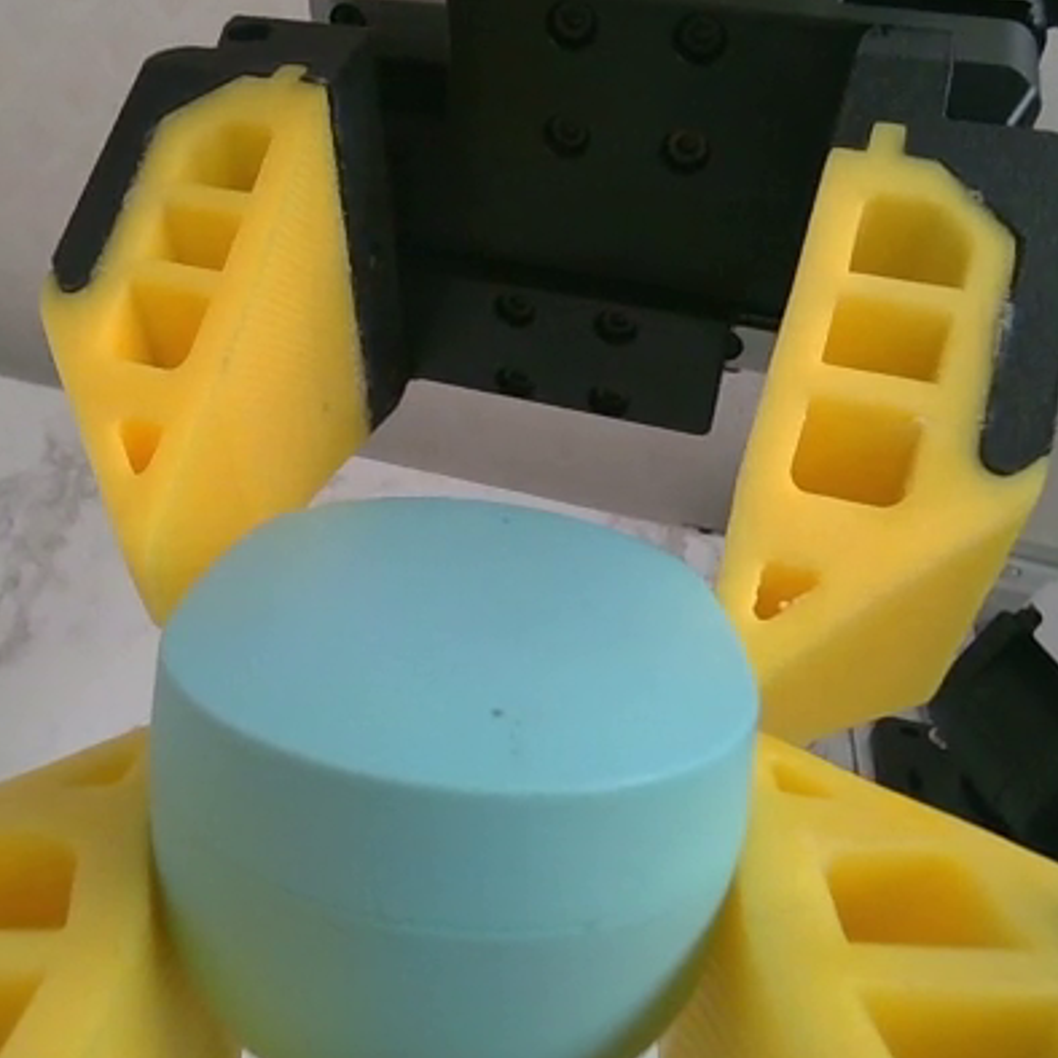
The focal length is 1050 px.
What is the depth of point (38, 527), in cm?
62.0
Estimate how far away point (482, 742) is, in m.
0.05
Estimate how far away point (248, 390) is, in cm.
11.8
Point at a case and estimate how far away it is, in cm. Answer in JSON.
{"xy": [460, 766], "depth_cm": 5.2}
